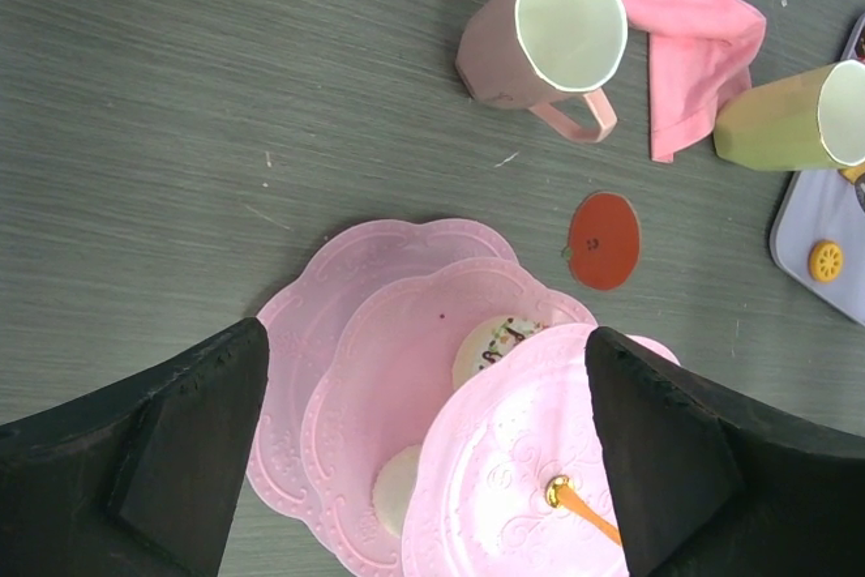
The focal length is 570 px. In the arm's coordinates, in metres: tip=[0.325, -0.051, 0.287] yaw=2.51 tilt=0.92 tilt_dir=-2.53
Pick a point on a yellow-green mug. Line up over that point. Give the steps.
Yellow-green mug: pixel (804, 123)
Spot straight below the gripper: (284, 287)
Error right in the image ≈ 0.385 m
Error up in the image ≈ 0.126 m
Image right, in the arm's axes = (cos(yaw), sin(yaw)) = (cos(2.51), sin(2.51)) = (-0.807, 0.590)
Image up, in the arm's axes = (-sin(yaw), cos(yaw)) = (-0.590, -0.807)
Move = error right × image right + error up × image up = 0.385 × (-0.807, 0.590) + 0.126 × (-0.590, -0.807) = (-0.385, 0.125) m
New position = tip + move = (0.325, -0.051) + (-0.385, 0.125) = (-0.060, 0.074) m
Length of the move = √((-0.385)² + 0.125²) = 0.405 m
Already lined up (within 0.02 m)? 0.405 ≥ 0.02, so no
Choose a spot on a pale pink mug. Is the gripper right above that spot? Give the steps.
Pale pink mug: pixel (546, 34)
Spot straight below the gripper: (284, 287)
Error right in the image ≈ 0.169 m
Error up in the image ≈ 0.174 m
Image right, in the arm's axes = (cos(yaw), sin(yaw)) = (cos(2.51), sin(2.51)) = (-0.807, 0.590)
Image up, in the arm's axes = (-sin(yaw), cos(yaw)) = (-0.590, -0.807)
Move = error right × image right + error up × image up = 0.169 × (-0.807, 0.590) + 0.174 × (-0.590, -0.807) = (-0.239, -0.041) m
New position = tip + move = (0.325, -0.051) + (-0.239, -0.041) = (0.086, -0.092) m
Length of the move = √((-0.239)² + (-0.041)²) = 0.242 m
Lined up (within 0.02 m)? 0.242 ≥ 0.02, so no
